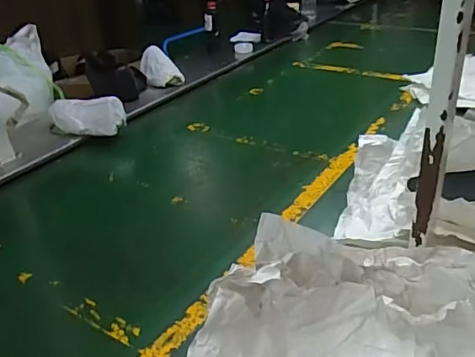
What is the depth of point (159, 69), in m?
1.502
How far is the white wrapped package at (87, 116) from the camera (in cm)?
120.2
